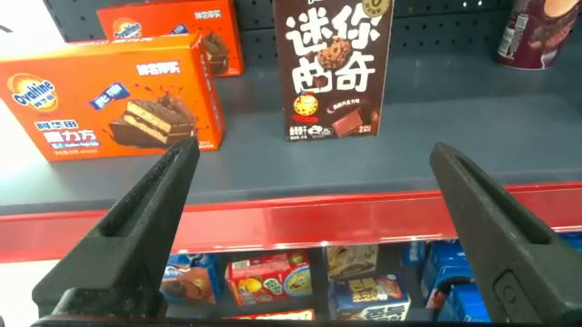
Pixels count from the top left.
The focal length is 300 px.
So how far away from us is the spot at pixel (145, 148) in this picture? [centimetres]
about 28.4 centimetres
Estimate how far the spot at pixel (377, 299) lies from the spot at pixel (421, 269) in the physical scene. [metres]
about 0.217 metres
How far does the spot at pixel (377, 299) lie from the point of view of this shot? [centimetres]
about 42.2 centimetres
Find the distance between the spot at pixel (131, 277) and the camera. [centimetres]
about 7.2 centimetres
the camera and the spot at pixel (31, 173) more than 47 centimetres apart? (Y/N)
N
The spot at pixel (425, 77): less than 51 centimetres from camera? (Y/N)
Y
